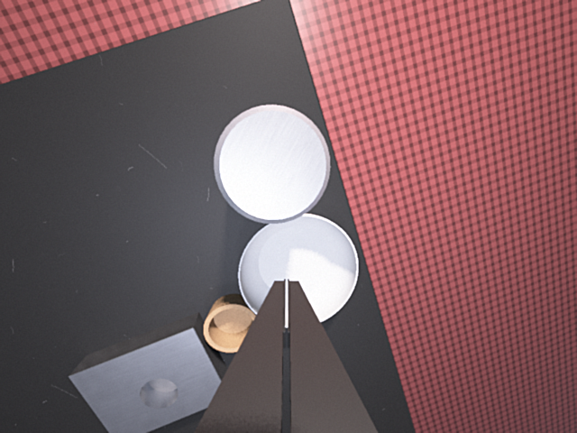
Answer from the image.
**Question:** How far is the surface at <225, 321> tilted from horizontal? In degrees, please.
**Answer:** ~0°

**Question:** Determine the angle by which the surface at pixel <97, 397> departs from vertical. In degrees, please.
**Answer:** ~90°

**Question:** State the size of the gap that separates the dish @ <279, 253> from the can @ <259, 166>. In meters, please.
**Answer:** ~0.014 metres

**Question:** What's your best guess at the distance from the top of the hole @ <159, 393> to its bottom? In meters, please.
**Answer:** ~0.020 metres

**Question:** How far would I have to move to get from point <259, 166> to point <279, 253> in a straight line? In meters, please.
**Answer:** ~0.147 metres

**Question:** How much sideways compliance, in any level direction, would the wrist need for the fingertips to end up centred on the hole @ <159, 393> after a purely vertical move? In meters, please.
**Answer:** ~0.228 metres

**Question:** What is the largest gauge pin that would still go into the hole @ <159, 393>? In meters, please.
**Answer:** ~0.039 metres

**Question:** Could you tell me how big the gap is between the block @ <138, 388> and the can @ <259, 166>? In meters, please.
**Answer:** ~0.147 metres

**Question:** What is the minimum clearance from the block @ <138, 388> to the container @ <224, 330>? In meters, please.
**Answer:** ~0.005 metres

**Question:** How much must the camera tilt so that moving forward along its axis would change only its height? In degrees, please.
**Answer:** ~15°

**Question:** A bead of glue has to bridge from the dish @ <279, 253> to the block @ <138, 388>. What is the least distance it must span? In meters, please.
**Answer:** ~0.063 metres

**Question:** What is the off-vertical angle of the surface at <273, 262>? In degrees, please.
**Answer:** ~90°

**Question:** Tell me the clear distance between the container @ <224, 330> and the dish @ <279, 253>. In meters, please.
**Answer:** ~0.005 metres

